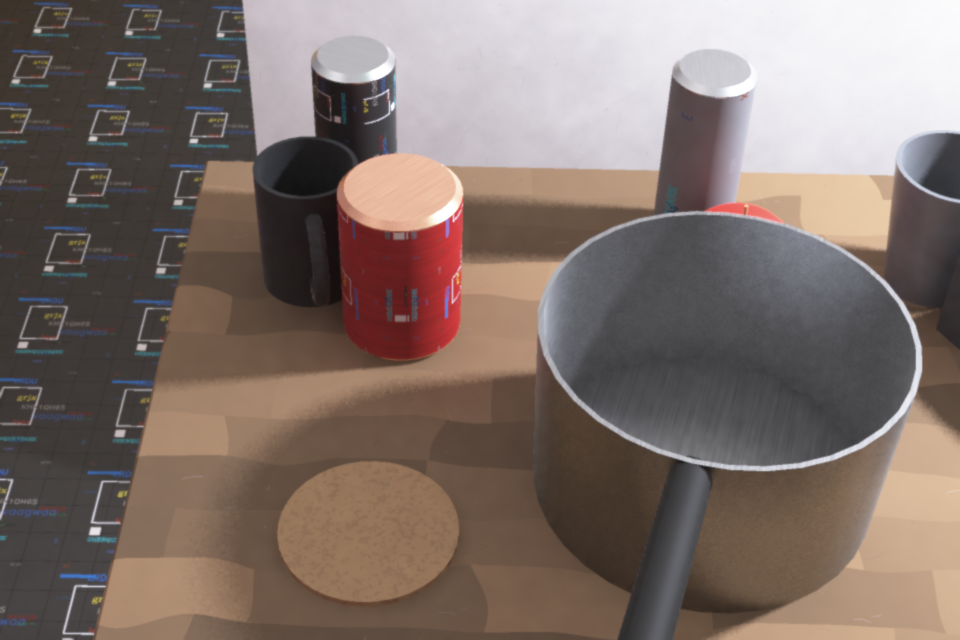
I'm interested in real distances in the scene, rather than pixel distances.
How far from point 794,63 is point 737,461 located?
589mm

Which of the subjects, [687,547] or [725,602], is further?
[725,602]

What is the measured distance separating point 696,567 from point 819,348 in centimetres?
18.2

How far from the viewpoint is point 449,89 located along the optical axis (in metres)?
1.354

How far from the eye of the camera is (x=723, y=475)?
703 mm

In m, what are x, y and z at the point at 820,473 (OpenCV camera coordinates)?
(0.164, 0.074, 0.710)

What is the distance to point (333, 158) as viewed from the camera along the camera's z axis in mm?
943

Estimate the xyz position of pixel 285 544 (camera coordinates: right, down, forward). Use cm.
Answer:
(-10.6, 12.2, 80.1)

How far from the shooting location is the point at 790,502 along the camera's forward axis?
28.32 inches

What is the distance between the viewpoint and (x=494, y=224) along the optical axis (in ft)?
3.342

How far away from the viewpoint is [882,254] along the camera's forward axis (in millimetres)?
1005

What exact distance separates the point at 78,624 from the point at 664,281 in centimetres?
106.3

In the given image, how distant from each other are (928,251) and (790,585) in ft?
0.884

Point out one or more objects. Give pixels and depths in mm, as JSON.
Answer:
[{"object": "can", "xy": [705, 131], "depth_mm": 927}]

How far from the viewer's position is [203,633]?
76.2 centimetres

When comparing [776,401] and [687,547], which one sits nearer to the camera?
[687,547]

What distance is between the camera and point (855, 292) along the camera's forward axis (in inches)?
32.54

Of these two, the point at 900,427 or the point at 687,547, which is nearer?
the point at 687,547
